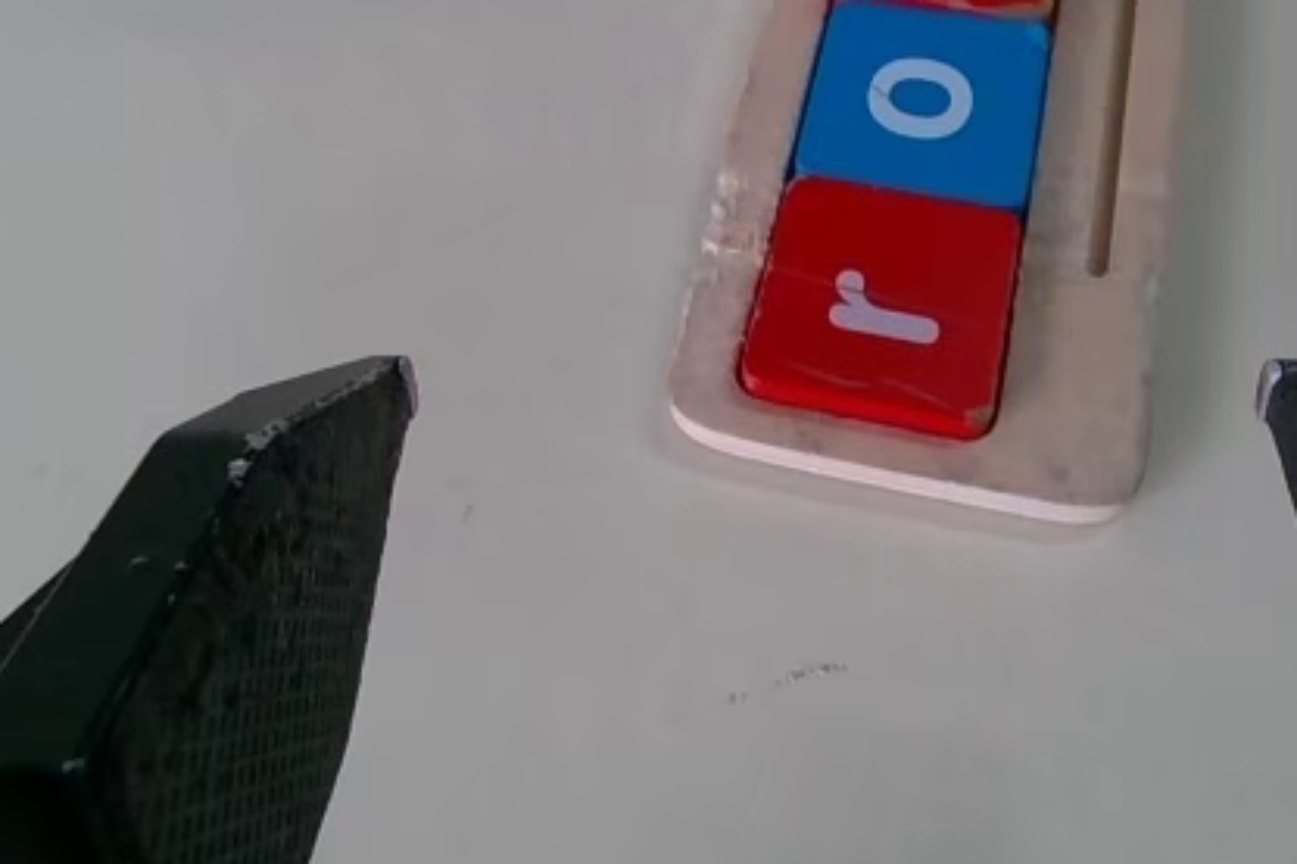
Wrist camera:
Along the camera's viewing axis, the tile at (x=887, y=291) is 0.151m out.
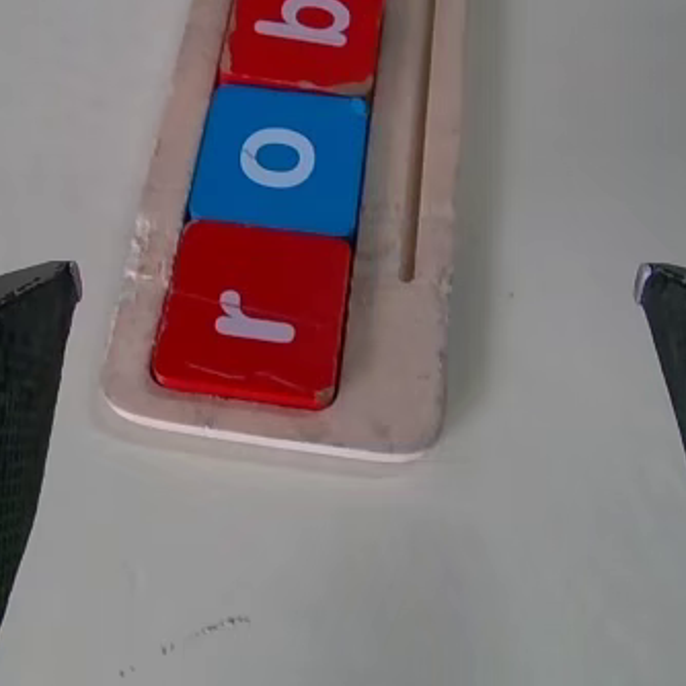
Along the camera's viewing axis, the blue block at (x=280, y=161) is 0.151m out.
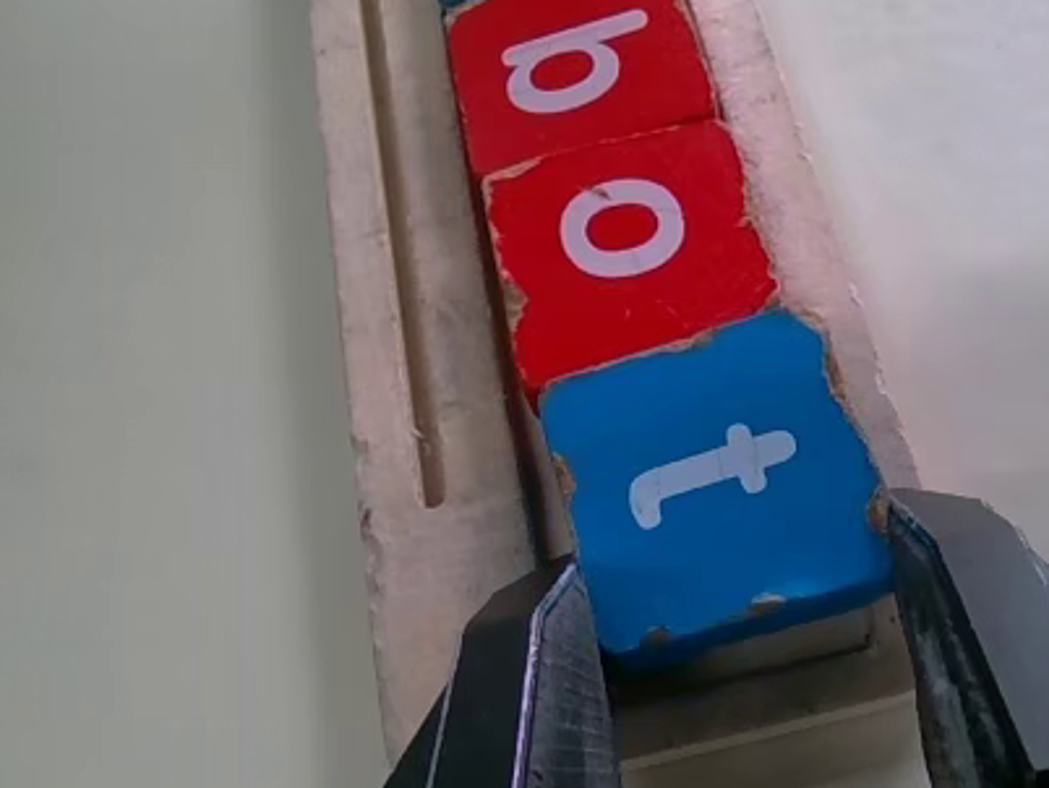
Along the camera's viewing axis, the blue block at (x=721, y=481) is 0.097m out.
